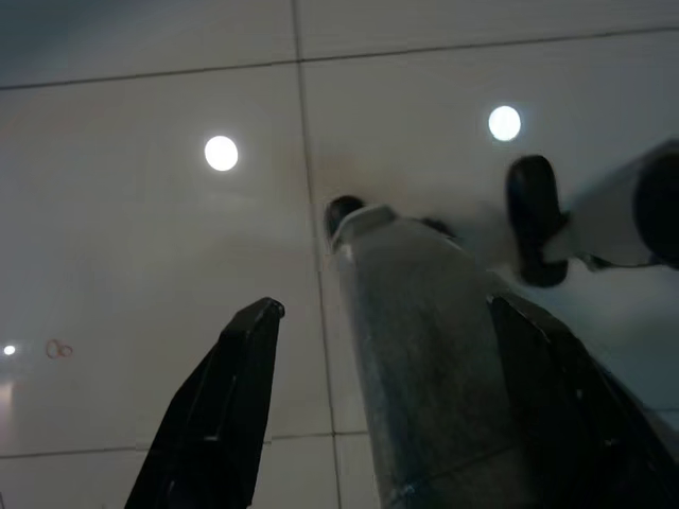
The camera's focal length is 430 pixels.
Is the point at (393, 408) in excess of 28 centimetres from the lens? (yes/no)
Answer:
No
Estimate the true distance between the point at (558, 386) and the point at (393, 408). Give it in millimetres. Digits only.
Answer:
51
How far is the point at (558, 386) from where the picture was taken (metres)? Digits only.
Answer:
0.078
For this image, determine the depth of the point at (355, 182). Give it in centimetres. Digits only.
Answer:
58.5
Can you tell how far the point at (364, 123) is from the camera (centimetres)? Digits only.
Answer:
57.4
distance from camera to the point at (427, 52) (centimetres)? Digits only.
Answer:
55.6
